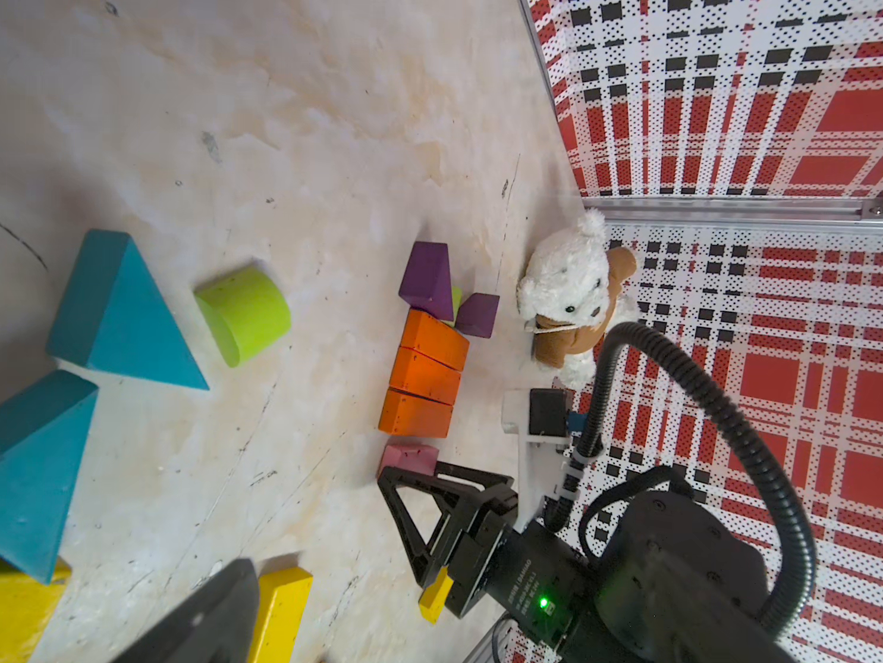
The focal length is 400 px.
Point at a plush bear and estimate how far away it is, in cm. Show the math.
Location: (569, 286)
Edge pixels: (534, 356), (609, 250)
Span in the image = √((609 − 534)² + (356 − 250)²) = 130 px
Actual span ≈ 17.4 cm
Depth = focal length × actual span ÷ span in the image = 400 × 17.4 ÷ 130 = 53.5 cm
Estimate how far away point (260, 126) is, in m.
0.185
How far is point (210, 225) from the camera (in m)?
0.173
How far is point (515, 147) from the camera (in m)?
0.439
